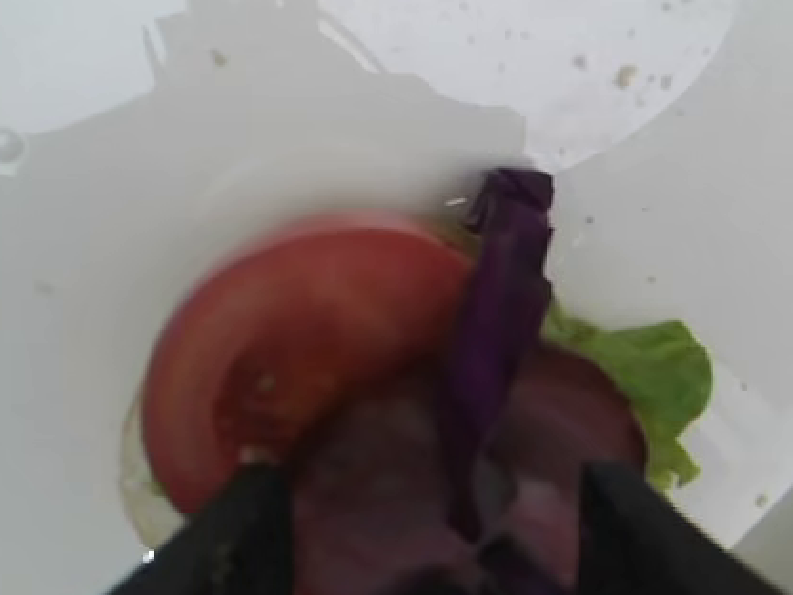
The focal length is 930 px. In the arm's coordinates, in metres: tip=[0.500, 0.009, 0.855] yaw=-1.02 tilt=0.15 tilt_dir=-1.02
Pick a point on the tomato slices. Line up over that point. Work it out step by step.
Tomato slices: pixel (286, 351)
Where the gripper would land: (413, 441)
Gap right in the picture ≈ -0.018 m
Gap up in the picture ≈ 0.012 m
Picture right, in the arm's axes = (cos(yaw), sin(yaw)) = (cos(-1.02), sin(-1.02)) = (0.523, -0.852)
Picture up, in the arm's axes = (-sin(yaw), cos(yaw)) = (0.852, 0.523)
Move = gap right · picture right + gap up · picture up = -0.018 · (0.523, -0.852) + 0.012 · (0.852, 0.523) = (0.001, 0.022) m
New position = tip + move = (0.500, 0.009) + (0.001, 0.022) = (0.501, 0.031) m
Length of the move = √(0.001² + 0.022²) = 0.022 m
Lined up before the move (within 0.02 m)? 0.022 ≥ 0.02, so no
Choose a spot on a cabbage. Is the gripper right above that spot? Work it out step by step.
Cabbage: pixel (487, 382)
Where the gripper would land: (413, 441)
Gap right in the picture ≈ 0.011 m
Gap up in the picture ≈ 0.010 m
Picture right, in the arm's axes = (cos(yaw), sin(yaw)) = (cos(-1.02), sin(-1.02)) = (0.523, -0.852)
Picture up, in the arm's axes = (-sin(yaw), cos(yaw)) = (0.852, 0.523)
Move = gap right · picture right + gap up · picture up = 0.011 · (0.523, -0.852) + 0.010 · (0.852, 0.523) = (0.014, -0.004) m
New position = tip + move = (0.500, 0.009) + (0.014, -0.004) = (0.514, 0.005) m
Length of the move = √(0.014² + (-0.004)²) = 0.015 m
Lined up (within 0.02 m)? 0.015 < 0.02, so yes
